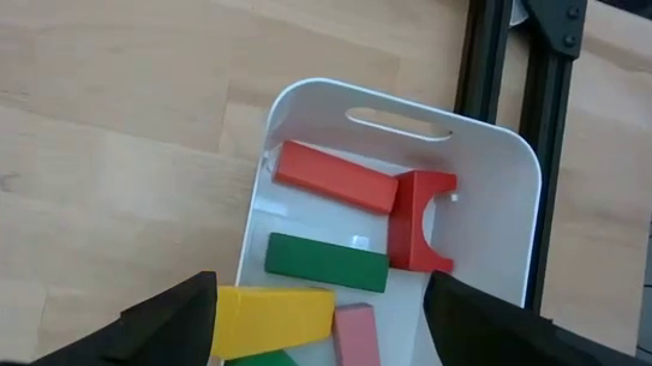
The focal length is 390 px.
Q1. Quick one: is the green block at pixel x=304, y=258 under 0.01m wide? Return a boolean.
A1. False

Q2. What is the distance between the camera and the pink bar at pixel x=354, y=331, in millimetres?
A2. It's 235mm away.

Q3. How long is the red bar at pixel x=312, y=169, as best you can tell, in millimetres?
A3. That's around 76mm.

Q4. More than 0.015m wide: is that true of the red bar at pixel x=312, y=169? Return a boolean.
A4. True

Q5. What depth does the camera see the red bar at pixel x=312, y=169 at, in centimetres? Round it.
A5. It's 24cm away.

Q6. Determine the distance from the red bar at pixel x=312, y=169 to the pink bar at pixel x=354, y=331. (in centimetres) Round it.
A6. Looks like 10cm.

